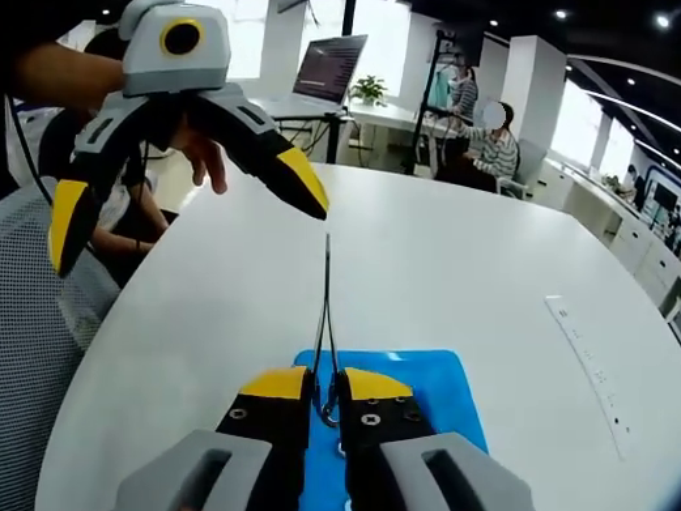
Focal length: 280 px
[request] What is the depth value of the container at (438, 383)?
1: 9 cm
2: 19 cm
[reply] 2: 19 cm
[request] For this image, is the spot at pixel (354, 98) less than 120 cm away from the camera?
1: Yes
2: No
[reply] 2: No
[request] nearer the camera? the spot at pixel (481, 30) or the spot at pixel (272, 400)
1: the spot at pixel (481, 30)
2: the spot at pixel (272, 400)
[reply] 2: the spot at pixel (272, 400)
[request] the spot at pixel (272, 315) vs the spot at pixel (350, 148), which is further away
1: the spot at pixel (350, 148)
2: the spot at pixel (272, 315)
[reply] 1: the spot at pixel (350, 148)
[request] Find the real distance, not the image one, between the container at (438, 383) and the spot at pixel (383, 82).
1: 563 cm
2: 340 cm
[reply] 2: 340 cm
